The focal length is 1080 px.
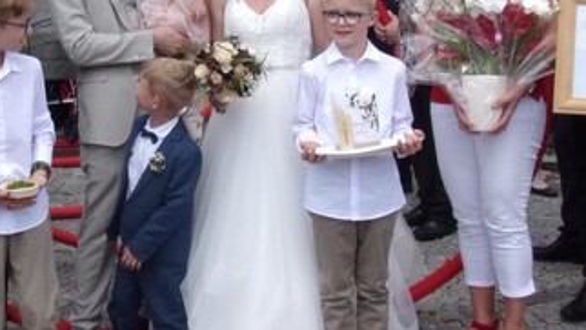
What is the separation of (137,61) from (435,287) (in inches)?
66.2

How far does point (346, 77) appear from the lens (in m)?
4.14

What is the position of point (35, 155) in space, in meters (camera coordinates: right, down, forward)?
(-0.95, -0.03, 3.90)

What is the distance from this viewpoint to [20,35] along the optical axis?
12.1ft

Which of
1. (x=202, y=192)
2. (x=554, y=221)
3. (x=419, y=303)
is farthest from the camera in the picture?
(x=554, y=221)

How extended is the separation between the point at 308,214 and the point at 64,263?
7.05ft

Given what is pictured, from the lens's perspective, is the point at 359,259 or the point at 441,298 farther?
the point at 441,298

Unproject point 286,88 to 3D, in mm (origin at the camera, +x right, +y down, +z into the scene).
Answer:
(-29, -315, 4466)

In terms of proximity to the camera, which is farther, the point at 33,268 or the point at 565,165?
the point at 565,165

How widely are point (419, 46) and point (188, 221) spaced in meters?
1.15

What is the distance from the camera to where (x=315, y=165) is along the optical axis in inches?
167

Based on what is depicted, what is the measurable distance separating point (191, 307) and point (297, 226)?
1.77 feet

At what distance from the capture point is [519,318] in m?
4.57

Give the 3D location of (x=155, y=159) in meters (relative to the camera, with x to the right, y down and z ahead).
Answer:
(-0.53, -0.02, 4.14)

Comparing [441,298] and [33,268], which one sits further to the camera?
[441,298]

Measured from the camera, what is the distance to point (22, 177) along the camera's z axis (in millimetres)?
3799

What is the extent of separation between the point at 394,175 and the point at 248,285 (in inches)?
28.3

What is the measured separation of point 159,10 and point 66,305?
5.39ft

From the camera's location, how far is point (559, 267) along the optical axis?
19.8ft

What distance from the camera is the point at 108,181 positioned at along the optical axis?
435cm

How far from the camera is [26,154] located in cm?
384

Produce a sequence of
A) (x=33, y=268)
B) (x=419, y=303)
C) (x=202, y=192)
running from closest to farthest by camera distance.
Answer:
(x=33, y=268), (x=202, y=192), (x=419, y=303)

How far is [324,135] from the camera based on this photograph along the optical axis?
4.16 meters
